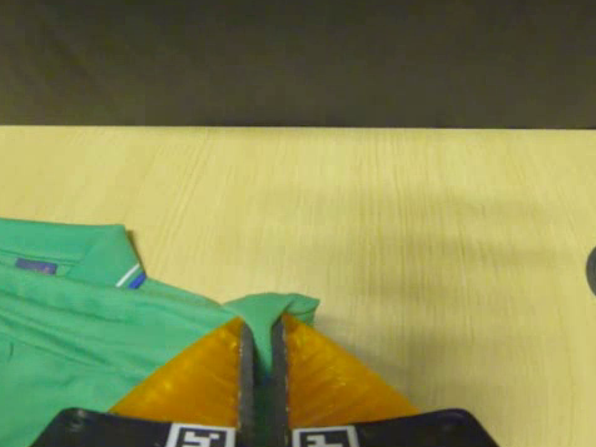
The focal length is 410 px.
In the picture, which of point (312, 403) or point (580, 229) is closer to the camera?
point (312, 403)

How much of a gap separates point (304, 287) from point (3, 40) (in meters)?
0.29

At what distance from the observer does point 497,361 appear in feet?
0.59

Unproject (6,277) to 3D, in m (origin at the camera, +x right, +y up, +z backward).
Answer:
(-0.183, -0.050, -0.207)

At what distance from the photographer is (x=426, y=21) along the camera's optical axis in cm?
18.4

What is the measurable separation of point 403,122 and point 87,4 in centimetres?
23.4

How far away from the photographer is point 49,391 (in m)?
0.17

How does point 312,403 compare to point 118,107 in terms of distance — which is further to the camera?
point 118,107

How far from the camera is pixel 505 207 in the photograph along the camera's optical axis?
0.778 ft

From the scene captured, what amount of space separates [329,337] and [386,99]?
17.3 cm

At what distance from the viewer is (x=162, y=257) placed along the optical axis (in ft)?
0.76

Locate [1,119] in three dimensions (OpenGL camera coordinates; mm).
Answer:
(-295, 102, -307)

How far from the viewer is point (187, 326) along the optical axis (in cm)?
19.4

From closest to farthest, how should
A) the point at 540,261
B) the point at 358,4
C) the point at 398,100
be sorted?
1. the point at 358,4
2. the point at 540,261
3. the point at 398,100

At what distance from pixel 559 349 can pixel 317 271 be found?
0.495 ft

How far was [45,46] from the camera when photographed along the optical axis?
215 millimetres

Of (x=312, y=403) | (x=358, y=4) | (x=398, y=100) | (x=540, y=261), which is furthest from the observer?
(x=398, y=100)

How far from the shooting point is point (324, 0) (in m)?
0.18

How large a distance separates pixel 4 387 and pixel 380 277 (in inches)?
8.91

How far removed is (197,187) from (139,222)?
0.156 feet

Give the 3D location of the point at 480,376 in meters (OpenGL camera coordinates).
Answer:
(0.093, -0.093, -0.177)

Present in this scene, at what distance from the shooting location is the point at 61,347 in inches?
7.32

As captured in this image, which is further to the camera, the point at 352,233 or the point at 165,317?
the point at 352,233
